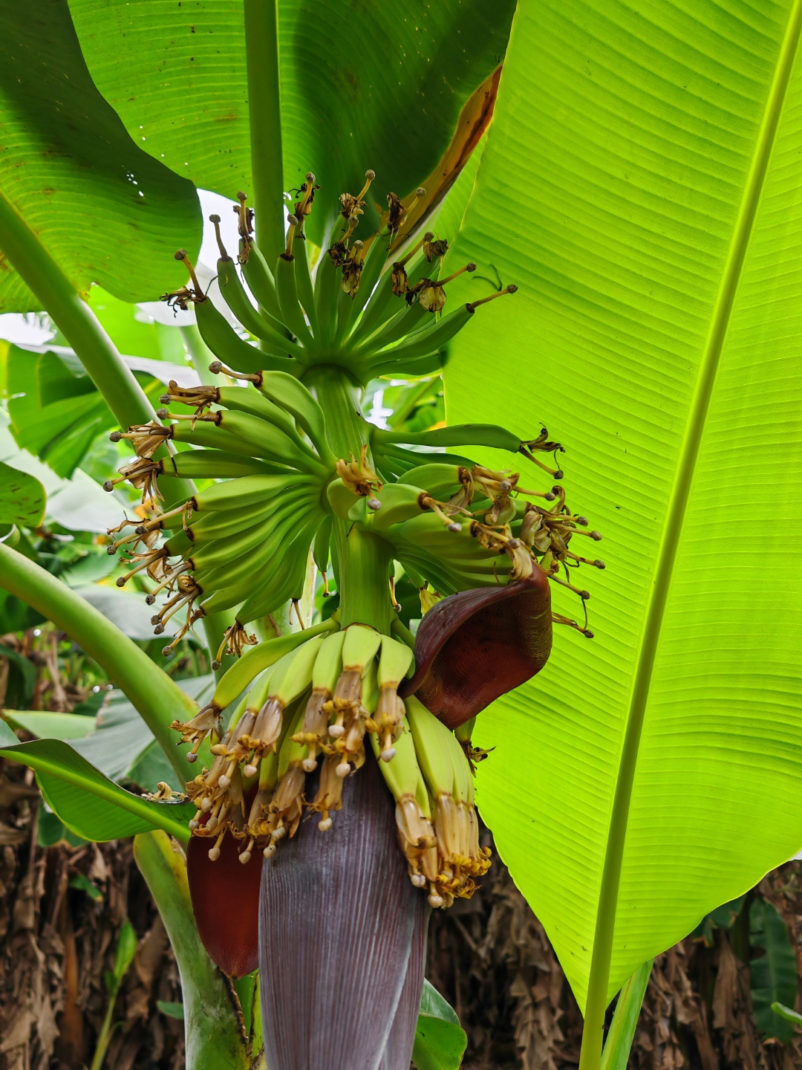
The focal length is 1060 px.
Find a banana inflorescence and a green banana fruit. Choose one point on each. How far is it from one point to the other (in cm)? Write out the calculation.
Banana inflorescence: pixel (347, 524), depth ≈ 86.6 cm
Green banana fruit: pixel (321, 698), depth ≈ 74.0 cm
Gap in the image plane ≈ 12.3 cm
Depth gap = 86.6 - 74.0 = 12.6 cm
Distance = sqrt(gap in the image plane^2 + depth gap^2) = sqrt(12.3^2 + 12.6^2) = 17.6 cm
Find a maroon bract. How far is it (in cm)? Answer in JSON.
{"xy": [481, 646], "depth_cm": 74.8}
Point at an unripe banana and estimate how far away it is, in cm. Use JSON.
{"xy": [411, 809], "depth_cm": 70.7}
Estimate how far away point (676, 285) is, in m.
0.909
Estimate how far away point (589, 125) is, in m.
0.884
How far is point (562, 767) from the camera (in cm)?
108.0
